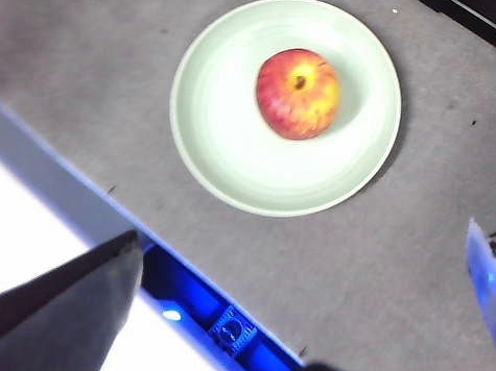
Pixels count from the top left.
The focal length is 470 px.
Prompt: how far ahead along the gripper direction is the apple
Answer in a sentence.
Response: I'd say 241 millimetres.

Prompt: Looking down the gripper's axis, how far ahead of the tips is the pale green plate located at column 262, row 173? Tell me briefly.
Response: Around 268 millimetres to go.

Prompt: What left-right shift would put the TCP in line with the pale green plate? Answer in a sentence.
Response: My estimate is 41 millimetres to the left.

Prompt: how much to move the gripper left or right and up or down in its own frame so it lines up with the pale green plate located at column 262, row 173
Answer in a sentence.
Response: Go 41 millimetres to the left and 95 millimetres down.

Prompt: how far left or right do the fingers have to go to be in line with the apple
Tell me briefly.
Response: Probably 9 millimetres to the left.

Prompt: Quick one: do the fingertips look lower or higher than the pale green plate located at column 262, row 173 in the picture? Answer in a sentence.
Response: In the picture, the fingertips appear lower than the pale green plate located at column 262, row 173.

